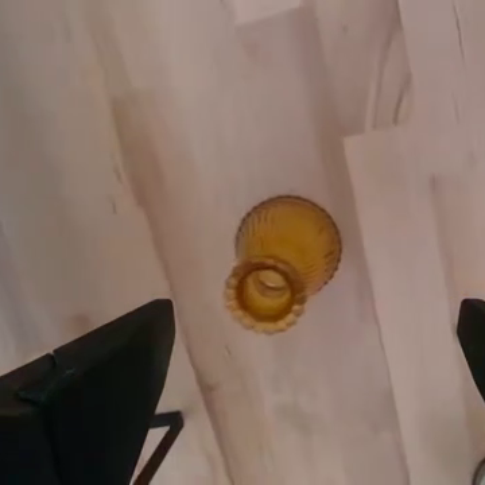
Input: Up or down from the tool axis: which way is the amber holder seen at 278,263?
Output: Down.
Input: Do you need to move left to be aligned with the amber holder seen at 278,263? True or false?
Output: True.
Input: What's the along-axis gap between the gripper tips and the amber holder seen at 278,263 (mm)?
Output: 91 mm.
